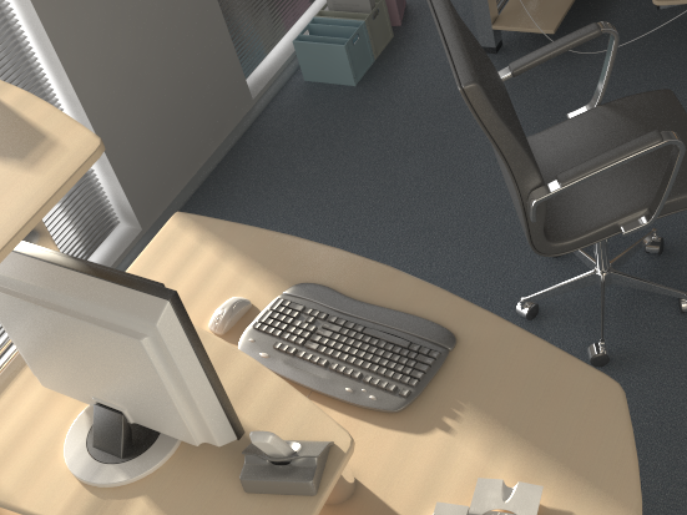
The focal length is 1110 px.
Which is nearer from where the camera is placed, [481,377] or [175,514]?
[175,514]

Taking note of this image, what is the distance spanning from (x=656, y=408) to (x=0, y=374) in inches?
67.3

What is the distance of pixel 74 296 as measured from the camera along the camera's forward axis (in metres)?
1.92

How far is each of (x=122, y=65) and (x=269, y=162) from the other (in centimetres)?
70

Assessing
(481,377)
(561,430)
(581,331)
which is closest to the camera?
(561,430)

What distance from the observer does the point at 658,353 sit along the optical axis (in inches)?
124

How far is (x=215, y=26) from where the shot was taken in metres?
4.25

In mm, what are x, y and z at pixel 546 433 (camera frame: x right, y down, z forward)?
(397, 344, 2137)

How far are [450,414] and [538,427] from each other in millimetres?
183

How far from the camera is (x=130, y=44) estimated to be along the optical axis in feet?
12.7

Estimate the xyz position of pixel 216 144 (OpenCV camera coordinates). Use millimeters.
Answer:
(-494, -443, 4376)

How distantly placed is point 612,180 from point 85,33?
1.80m

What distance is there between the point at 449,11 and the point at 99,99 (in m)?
1.48

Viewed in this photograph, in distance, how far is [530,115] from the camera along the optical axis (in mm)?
4117

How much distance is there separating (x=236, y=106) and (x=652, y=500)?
2393mm

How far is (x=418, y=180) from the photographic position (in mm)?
3993

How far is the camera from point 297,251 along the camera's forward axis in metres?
2.72

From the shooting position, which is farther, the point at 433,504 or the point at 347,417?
the point at 347,417

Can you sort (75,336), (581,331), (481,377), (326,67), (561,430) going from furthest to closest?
(326,67) → (581,331) → (481,377) → (561,430) → (75,336)

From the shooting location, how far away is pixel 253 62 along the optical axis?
4623 mm

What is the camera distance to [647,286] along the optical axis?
10.6 feet

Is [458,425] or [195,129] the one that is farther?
[195,129]

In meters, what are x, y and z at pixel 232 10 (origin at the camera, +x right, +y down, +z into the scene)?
(-0.44, -0.98, 4.44)
